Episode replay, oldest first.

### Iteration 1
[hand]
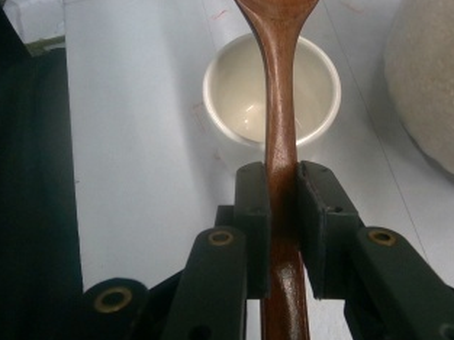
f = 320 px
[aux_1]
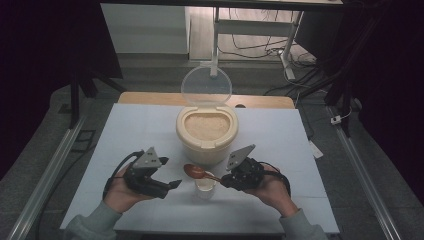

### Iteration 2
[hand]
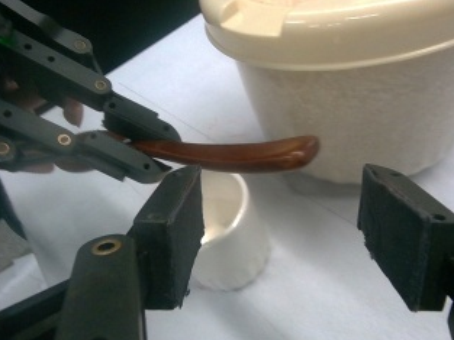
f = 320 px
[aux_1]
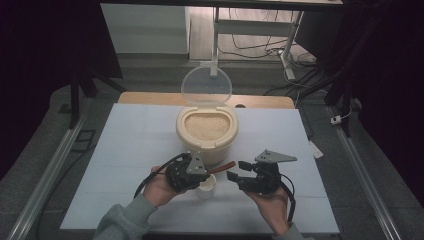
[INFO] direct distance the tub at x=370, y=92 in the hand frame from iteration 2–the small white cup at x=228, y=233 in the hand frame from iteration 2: 107mm
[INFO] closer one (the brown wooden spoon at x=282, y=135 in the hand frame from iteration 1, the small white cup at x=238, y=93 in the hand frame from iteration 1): the brown wooden spoon
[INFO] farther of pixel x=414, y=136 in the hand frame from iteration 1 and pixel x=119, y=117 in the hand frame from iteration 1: pixel x=119, y=117 in the hand frame from iteration 1
